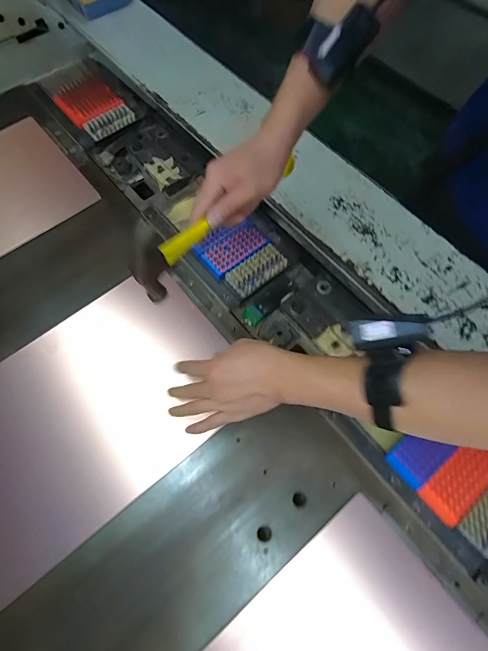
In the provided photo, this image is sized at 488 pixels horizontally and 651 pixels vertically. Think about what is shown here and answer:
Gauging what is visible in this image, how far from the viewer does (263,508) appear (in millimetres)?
444

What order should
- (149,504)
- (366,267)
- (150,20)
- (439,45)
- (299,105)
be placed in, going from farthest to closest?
(439,45), (150,20), (366,267), (149,504), (299,105)

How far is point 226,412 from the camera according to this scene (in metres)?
0.42

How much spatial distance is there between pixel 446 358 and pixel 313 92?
315mm

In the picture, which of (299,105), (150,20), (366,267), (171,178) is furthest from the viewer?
(150,20)

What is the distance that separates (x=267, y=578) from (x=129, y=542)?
7.01 inches

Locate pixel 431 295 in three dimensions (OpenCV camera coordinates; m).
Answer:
(0.278, -0.043, 0.500)

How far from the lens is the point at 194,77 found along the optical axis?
2.365 ft

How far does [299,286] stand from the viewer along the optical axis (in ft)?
1.95

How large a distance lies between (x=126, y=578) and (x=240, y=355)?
31.0cm

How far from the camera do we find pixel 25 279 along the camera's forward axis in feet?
2.00

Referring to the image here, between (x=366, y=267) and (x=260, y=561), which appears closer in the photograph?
(x=260, y=561)

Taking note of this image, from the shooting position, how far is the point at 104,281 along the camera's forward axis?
0.59m

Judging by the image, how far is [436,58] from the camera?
1.49 metres

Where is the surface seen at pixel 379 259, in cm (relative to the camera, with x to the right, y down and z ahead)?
(21.1, -10.1, 53.0)

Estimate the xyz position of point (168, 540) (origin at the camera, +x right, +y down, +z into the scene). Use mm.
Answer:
(-94, 273, 435)

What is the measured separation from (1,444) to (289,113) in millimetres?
585

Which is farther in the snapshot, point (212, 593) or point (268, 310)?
point (268, 310)

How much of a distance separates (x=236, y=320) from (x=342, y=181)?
0.31 meters

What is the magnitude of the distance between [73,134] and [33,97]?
221 millimetres

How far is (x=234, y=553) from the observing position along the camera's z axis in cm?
42.5

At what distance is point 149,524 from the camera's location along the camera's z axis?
1.454 ft

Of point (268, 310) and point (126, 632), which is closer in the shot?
point (126, 632)
